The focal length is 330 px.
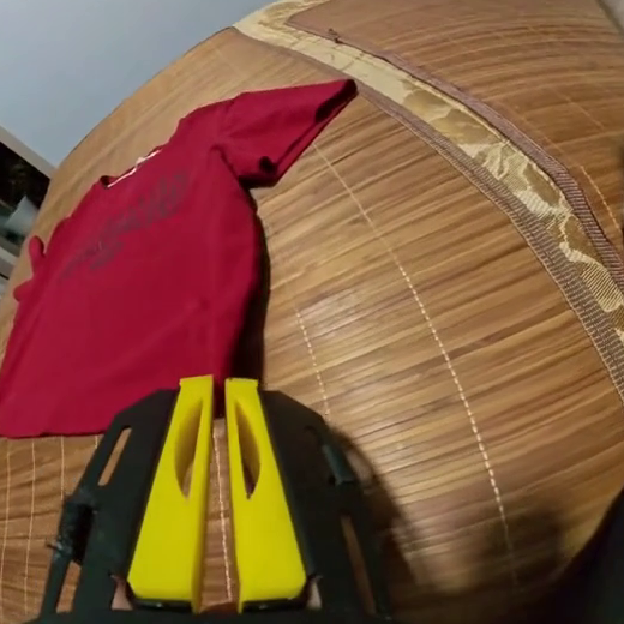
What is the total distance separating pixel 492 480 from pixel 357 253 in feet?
0.558

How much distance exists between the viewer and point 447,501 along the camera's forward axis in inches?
5.80

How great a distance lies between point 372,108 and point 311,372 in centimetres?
30.5

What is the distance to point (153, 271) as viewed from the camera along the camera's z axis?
0.332m

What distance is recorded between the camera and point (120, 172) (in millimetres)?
610

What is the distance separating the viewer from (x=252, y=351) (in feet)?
0.785

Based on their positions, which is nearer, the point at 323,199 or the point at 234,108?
the point at 323,199

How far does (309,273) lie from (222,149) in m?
0.218

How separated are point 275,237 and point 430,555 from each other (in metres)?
0.258

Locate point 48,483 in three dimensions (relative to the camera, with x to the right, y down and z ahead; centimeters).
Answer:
(-28.3, 17.8, 25.0)

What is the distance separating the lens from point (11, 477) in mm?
278

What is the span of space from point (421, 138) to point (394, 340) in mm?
203

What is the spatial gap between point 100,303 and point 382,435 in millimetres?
352

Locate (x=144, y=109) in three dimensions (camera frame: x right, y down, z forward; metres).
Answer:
(-0.433, -0.624, 0.828)

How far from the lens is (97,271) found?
15.48 inches

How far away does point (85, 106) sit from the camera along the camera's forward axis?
145.9cm

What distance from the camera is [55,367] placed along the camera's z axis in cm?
33.1

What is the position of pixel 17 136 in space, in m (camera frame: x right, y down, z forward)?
(-1.654, -1.241, 1.410)

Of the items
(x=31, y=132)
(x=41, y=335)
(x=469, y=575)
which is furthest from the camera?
(x=31, y=132)

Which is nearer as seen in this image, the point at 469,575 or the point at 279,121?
the point at 469,575

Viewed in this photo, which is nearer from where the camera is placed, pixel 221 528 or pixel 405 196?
pixel 221 528

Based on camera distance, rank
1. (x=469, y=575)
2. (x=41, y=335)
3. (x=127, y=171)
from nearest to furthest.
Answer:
(x=469, y=575) < (x=41, y=335) < (x=127, y=171)

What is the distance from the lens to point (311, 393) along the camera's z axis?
0.206 meters
